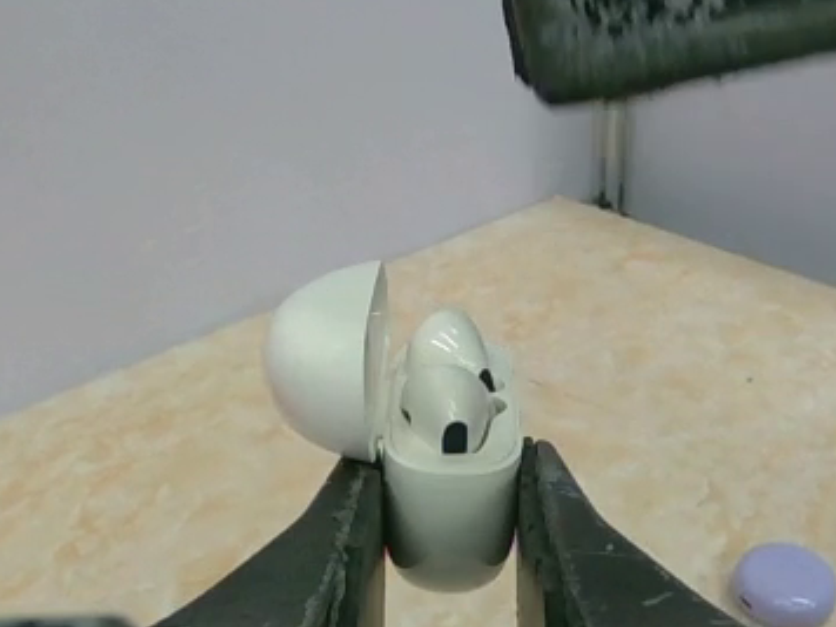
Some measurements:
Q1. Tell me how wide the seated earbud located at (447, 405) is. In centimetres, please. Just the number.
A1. 1.3

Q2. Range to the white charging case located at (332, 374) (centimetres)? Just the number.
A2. 12.6

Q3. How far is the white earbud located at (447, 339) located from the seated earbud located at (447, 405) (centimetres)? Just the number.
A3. 1.2

